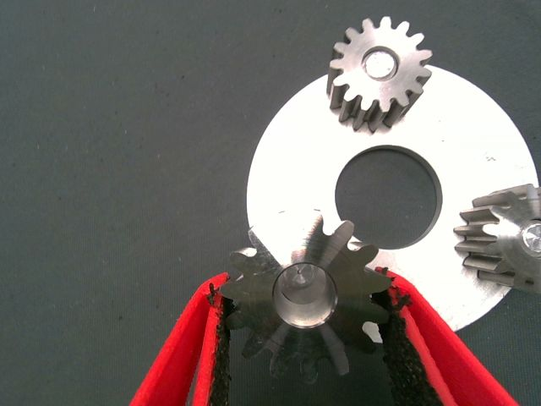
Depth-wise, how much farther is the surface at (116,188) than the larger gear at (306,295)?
94 millimeters.
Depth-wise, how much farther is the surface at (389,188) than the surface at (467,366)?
105 millimeters.
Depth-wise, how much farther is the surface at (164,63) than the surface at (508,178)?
31 millimeters.
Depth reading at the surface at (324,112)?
167 millimeters.
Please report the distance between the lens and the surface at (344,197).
166 millimeters.
